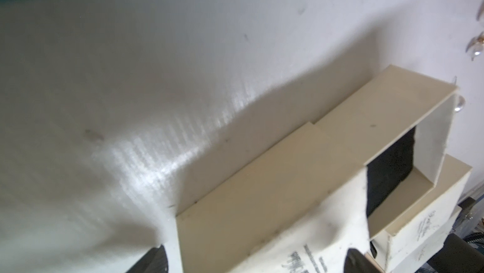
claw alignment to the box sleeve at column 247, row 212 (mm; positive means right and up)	[-2, 25]
